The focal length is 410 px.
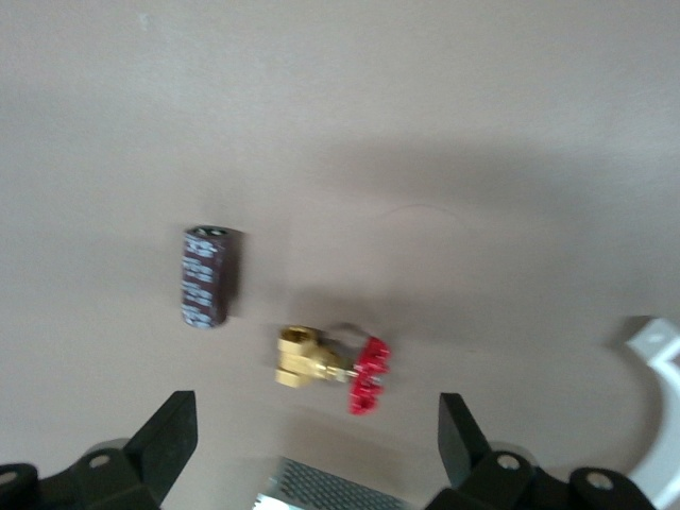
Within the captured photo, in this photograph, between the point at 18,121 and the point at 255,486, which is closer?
the point at 18,121

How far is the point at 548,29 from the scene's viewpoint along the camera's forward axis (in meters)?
0.229

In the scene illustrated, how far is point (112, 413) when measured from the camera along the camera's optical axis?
322 mm

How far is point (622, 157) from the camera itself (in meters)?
0.245

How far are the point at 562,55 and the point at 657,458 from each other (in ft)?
0.935

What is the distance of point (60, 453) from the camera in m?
0.336

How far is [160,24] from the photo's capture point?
24.0 centimetres

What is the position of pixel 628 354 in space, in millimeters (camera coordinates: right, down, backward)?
(196, 65, -281)

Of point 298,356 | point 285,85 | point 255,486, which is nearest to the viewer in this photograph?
point 285,85

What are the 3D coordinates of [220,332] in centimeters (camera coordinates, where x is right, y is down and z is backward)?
(-8.8, 5.2, -29.6)

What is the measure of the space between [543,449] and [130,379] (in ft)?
1.041

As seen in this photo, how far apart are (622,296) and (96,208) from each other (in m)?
0.355

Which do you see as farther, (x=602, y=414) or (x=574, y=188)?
(x=602, y=414)

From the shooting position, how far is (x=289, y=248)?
274 mm

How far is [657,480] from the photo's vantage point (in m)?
0.289

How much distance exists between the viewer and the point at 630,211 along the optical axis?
0.254 m

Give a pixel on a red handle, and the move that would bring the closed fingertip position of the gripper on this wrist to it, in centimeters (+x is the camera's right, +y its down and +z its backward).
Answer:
(368,381), offset (2.5, 1.3, -8.8)

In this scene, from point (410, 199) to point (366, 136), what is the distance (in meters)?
0.048
